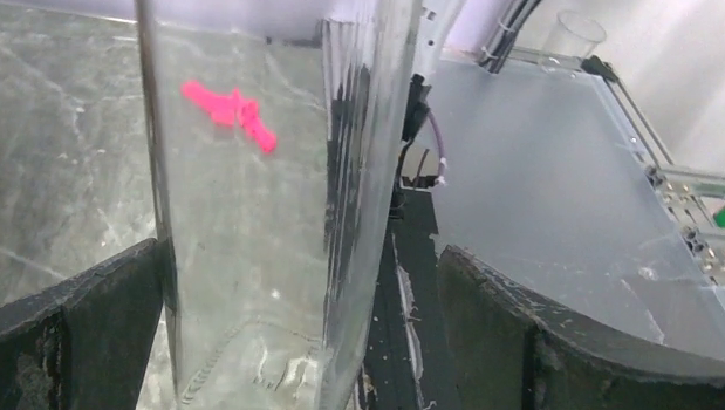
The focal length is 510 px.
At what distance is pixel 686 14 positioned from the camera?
3.530 ft

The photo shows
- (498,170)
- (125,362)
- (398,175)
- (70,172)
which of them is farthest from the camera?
(498,170)

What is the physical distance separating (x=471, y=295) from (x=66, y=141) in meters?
0.582

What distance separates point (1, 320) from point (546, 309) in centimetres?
9.8

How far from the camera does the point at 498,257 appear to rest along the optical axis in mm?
633

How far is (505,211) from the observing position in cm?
68.6

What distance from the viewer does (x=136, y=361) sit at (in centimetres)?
12.3

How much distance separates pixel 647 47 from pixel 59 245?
1179 millimetres

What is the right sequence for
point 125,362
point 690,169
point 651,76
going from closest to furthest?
1. point 125,362
2. point 690,169
3. point 651,76

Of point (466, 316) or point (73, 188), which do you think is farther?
point (73, 188)

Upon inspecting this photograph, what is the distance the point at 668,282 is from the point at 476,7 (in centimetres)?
50.3

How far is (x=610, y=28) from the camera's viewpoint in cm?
106.8

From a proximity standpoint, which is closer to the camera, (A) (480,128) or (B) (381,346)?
(B) (381,346)

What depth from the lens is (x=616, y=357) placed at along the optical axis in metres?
0.072

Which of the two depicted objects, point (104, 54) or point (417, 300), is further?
point (104, 54)

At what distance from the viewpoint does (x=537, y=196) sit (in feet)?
2.375

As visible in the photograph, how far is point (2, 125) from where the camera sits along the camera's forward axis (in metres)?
0.546

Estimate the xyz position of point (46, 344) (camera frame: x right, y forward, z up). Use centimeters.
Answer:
(-5.4, 8.2, -2.4)

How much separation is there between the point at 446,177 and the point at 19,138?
0.528 m

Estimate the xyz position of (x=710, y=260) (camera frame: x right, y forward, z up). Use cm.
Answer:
(47.9, 73.4, -7.6)

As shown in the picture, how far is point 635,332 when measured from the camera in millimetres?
620

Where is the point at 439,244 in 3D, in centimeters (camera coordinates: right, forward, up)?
(9.2, 61.8, -4.7)

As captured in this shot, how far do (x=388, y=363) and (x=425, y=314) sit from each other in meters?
0.072
